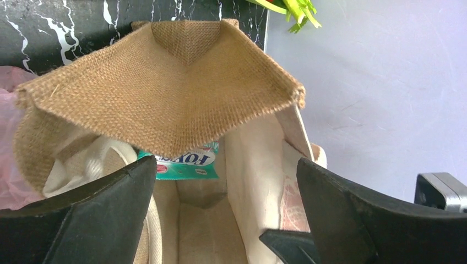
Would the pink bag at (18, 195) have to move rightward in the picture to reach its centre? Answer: Yes.
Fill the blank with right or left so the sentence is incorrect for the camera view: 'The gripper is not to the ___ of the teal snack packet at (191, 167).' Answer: Right.
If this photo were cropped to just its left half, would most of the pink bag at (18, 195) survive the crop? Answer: Yes.
